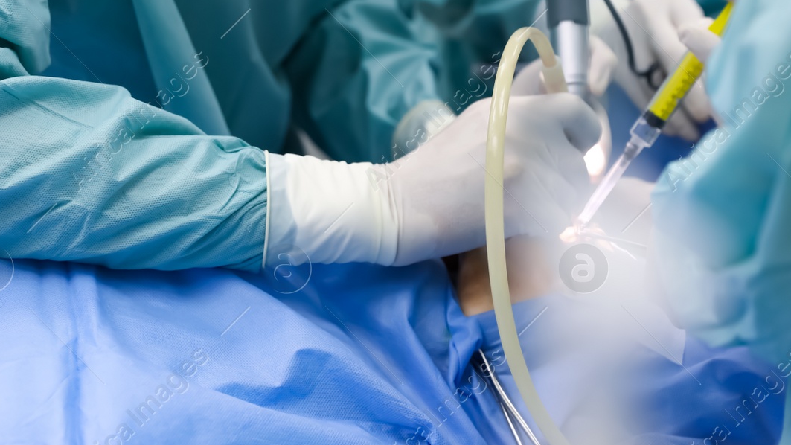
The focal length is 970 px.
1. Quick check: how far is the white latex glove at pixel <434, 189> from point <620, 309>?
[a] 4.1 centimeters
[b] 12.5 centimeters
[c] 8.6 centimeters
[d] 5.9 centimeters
b
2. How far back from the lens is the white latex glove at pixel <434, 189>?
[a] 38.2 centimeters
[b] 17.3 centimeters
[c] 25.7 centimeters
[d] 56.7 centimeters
d
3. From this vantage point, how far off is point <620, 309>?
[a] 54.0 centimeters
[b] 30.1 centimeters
a
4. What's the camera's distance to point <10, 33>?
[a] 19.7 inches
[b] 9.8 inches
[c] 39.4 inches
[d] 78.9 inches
a
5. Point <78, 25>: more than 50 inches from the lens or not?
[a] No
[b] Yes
a
